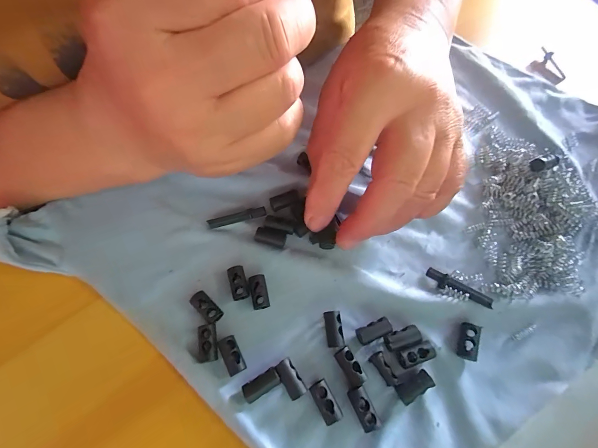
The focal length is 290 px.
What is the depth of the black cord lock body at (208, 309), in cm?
15.7
